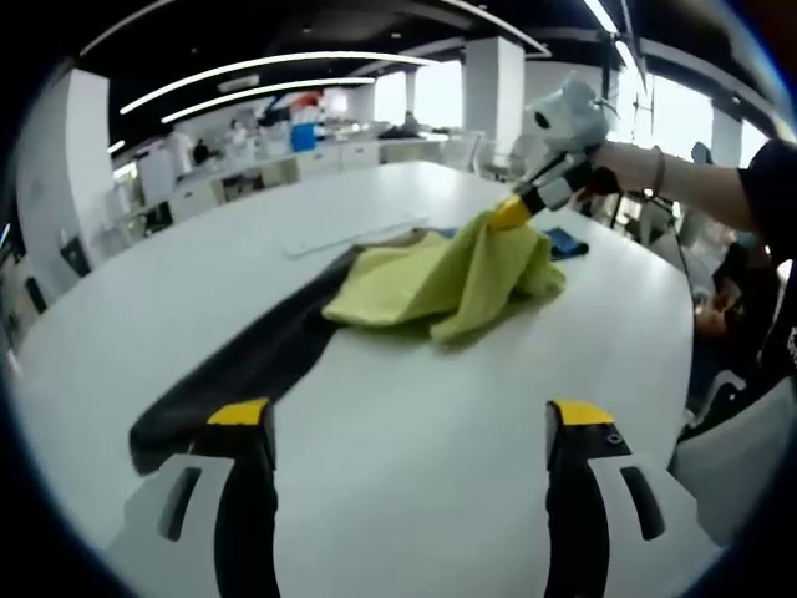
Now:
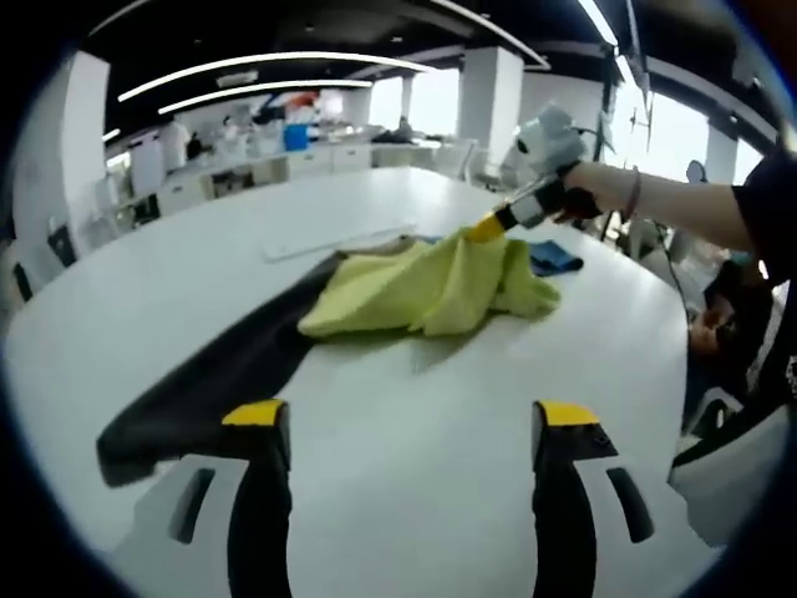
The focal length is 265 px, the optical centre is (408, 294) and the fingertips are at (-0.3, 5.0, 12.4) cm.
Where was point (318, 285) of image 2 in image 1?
[338, 278]
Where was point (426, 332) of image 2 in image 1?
[446, 322]
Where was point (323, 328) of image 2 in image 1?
[344, 318]
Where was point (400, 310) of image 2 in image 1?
[419, 300]
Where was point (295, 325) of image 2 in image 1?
[319, 314]
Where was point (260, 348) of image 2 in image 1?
[281, 342]
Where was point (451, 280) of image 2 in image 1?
[473, 268]
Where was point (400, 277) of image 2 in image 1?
[417, 266]
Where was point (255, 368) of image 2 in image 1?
[282, 357]
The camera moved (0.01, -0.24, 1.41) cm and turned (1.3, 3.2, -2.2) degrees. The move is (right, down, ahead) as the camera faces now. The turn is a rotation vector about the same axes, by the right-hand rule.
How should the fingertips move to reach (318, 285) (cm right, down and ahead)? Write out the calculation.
In image 1: (338, 278)
Lens distortion: small
Without the rotation = (338, 278) rotated by (-1.3, -3.2, 2.2) degrees = (323, 281)
Shift in x = 323 - 318 = 5 px, too small to triangulate
Estimated depth: about 30.8 cm
Right of the camera: about -10.9 cm
Down from the camera: about -1.0 cm
Offset = (right, down, depth) - fingertips = (-10.9, -1.0, 30.8) - (-0.3, 5.0, 12.4) = (-10.6, -6.0, 18.4) cm
Between the fingers? no
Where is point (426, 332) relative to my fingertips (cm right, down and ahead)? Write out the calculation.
In image 1: (446, 322)
Lens distortion: small
Without the rotation = (446, 322) rotated by (-1.3, -3.2, 2.2) degrees = (430, 329)
Shift in x = 430 - 426 = 4 px, too small to triangulate
Estimated depth: about 26.4 cm
Right of the camera = (x - centre x) * depth / focal length = (426 - 408) * 26.4 / 265 = 1.8 cm
Down from the camera = (y - centre y) * depth / focal length = (332 - 294) * 26.4 / 265 = 3.8 cm
Offset = (right, down, depth) - fingertips = (1.8, 3.8, 26.4) - (-0.3, 5.0, 12.4) = (2.1, -1.2, 14.0) cm
Between the fingers? no
